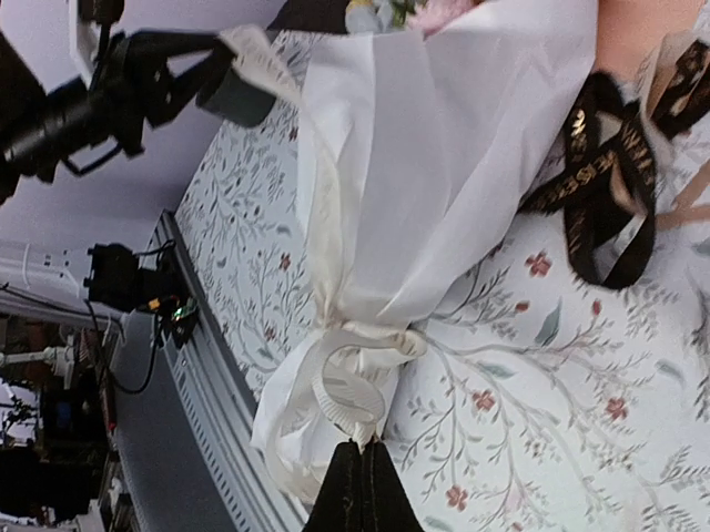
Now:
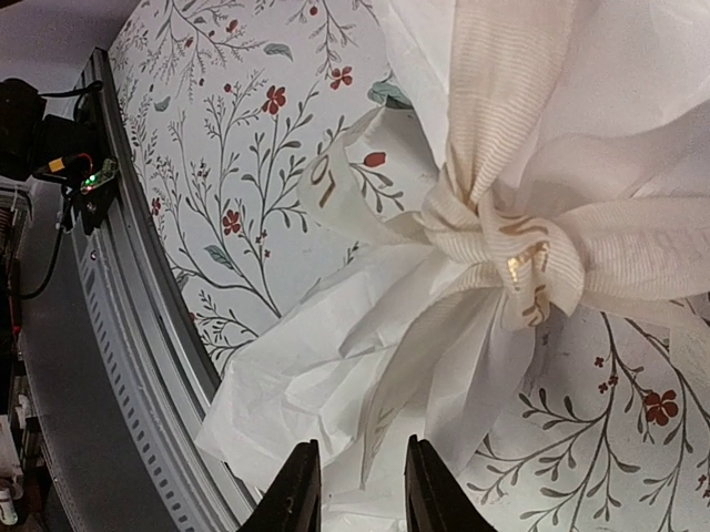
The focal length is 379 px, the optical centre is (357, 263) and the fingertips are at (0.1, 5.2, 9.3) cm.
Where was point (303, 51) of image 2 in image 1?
[296, 232]
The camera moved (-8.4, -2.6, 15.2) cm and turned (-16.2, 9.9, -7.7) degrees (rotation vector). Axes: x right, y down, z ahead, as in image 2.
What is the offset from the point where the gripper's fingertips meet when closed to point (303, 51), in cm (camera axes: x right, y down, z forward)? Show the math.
In image 1: (296, 232)
Lens distortion: too large to triangulate
Depth ≈ 19.9 cm
Right of the camera ≈ -3.2 cm
Down from the camera ≈ -12.6 cm
From the fingertips = (right, down, depth) - fingertips = (-3.2, -12.6, 19.9) - (0.1, 5.2, 9.3) = (-3.3, -17.8, 10.6) cm
Between the fingers? no
